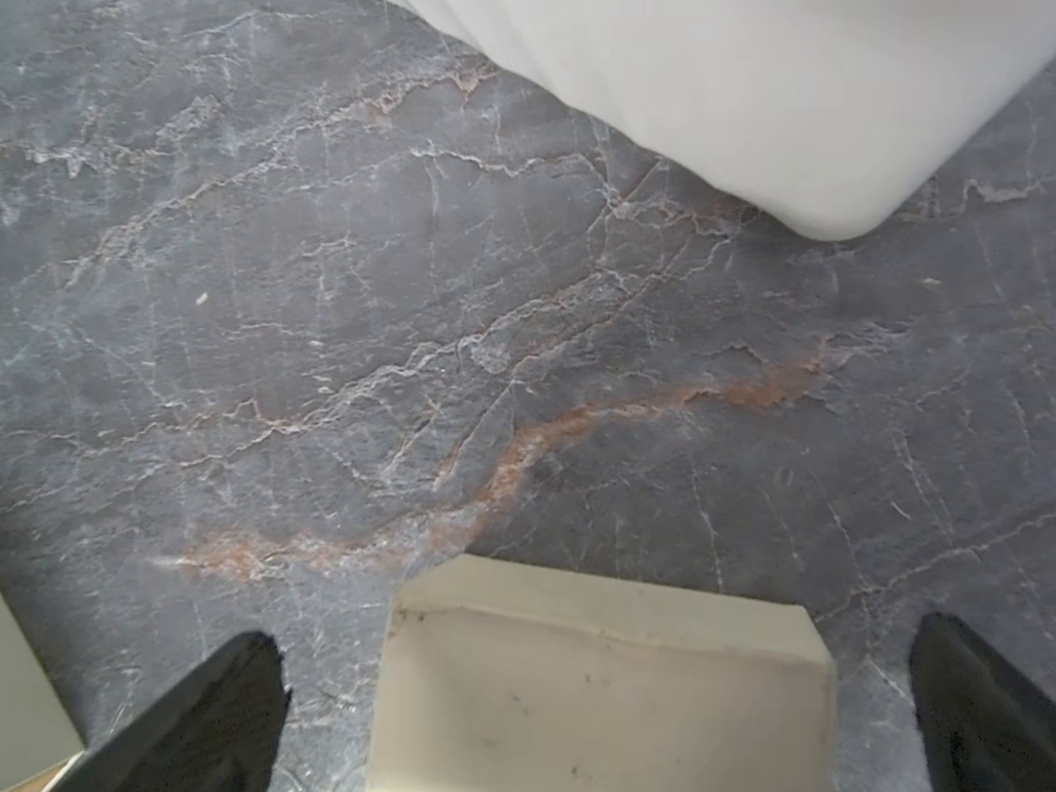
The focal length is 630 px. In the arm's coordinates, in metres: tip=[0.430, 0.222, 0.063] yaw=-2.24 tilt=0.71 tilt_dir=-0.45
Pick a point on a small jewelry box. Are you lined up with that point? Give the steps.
Small jewelry box: pixel (599, 754)
Spot straight below the gripper: (605, 658)
Offset right in the picture ≈ -0.001 m
Offset up in the picture ≈ -0.015 m
Picture right, in the arm's axes = (cos(yaw), sin(yaw)) = (cos(-2.24), sin(-2.24)) = (-0.620, -0.784)
Picture up, in the arm's axes = (-sin(yaw), cos(yaw)) = (0.784, -0.620)
Move = offset right × picture right + offset up × picture up = -0.001 × (-0.620, -0.784) + (-0.015) × (0.784, -0.620) = (-0.011, 0.010) m
Target = tip + move = (0.430, 0.222) + (-0.011, 0.010) = (0.419, 0.232) m
Length of the move = √((-0.011)² + 0.010²) = 0.015 m
Lined up (within 0.02 m)? 0.015 < 0.02, so yes
